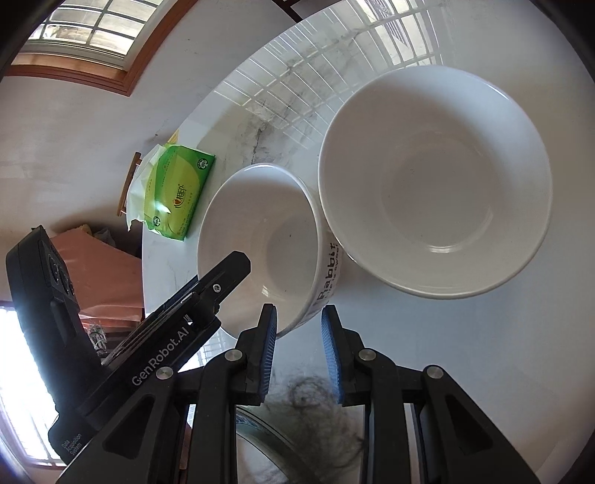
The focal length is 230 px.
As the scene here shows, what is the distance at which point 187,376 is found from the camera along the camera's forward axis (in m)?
0.067

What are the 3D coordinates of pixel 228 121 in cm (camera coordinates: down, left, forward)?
(-18.7, 9.6, 27.9)

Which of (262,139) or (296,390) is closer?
(296,390)

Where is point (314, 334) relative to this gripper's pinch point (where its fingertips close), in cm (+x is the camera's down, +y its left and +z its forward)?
(2.8, -1.3, 4.4)

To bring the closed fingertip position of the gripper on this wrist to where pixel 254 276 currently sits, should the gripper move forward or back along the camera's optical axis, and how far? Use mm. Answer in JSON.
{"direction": "forward", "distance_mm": 61}

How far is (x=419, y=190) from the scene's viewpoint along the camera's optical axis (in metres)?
0.125

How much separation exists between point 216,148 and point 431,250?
0.295 metres

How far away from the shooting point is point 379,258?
96 millimetres

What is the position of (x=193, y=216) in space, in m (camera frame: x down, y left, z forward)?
(-0.053, 0.149, 0.307)

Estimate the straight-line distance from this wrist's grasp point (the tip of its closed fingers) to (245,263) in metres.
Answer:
0.049

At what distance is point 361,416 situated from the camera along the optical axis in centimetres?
14.0

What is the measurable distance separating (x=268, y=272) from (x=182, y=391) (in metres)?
0.137

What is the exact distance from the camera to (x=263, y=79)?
0.243 metres

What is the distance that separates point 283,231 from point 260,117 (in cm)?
15.3

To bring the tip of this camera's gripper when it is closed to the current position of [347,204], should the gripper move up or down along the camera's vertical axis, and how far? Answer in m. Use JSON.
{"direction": "up", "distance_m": 0.060}

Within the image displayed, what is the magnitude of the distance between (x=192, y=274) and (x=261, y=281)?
6.07 inches

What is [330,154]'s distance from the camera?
10.7 cm

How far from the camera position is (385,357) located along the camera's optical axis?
0.241ft

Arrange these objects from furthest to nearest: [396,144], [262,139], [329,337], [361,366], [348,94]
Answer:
[262,139], [348,94], [396,144], [329,337], [361,366]

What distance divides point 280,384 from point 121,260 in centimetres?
203.5

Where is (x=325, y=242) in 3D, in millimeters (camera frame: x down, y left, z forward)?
(-5, -14, 114)

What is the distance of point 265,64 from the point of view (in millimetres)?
246

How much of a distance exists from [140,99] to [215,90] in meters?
0.750

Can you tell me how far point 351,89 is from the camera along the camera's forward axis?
165mm

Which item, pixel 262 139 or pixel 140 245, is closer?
pixel 262 139

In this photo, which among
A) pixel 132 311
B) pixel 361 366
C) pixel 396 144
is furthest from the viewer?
pixel 132 311
